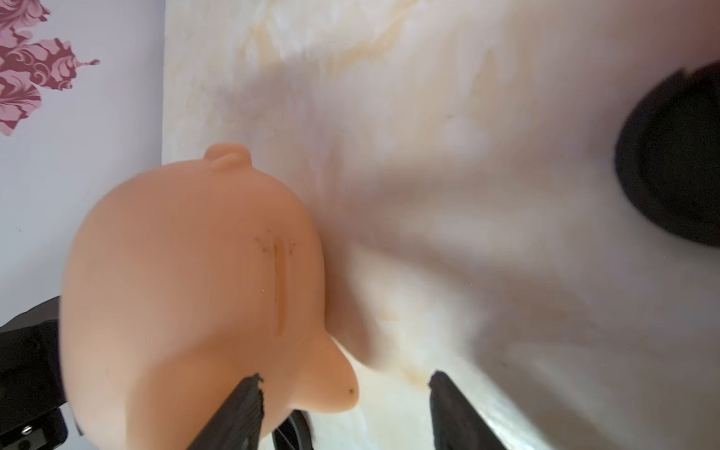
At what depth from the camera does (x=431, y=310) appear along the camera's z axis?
4.65 inches

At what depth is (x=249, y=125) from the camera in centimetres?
22.7

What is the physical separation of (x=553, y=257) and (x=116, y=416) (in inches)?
5.40

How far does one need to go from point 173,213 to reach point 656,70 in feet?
0.452

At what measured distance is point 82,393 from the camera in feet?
0.320

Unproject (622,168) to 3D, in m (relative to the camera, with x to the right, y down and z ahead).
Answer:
(0.062, -0.012, 0.076)

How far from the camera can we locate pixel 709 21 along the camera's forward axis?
0.224ft

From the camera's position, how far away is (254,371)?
103 millimetres

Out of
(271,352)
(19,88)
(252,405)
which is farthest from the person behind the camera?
(19,88)

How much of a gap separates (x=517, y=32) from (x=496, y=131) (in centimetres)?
2.7

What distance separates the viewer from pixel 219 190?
4.40 inches

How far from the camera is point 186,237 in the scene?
99mm

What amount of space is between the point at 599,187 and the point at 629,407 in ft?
0.165

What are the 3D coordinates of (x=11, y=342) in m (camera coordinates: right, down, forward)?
(-0.192, 0.060, 0.160)

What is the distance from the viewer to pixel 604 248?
0.082 meters

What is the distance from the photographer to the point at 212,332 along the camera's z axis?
0.097 meters

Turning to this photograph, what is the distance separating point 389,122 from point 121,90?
0.496 m

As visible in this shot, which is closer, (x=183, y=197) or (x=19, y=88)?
(x=183, y=197)

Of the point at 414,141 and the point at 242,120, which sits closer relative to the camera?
the point at 414,141

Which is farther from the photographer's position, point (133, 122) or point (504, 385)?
point (133, 122)

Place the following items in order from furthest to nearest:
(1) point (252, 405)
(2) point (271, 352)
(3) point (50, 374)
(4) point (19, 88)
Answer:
(4) point (19, 88) > (3) point (50, 374) > (2) point (271, 352) > (1) point (252, 405)

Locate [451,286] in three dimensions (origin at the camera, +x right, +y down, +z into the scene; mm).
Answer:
(32, 20, 112)
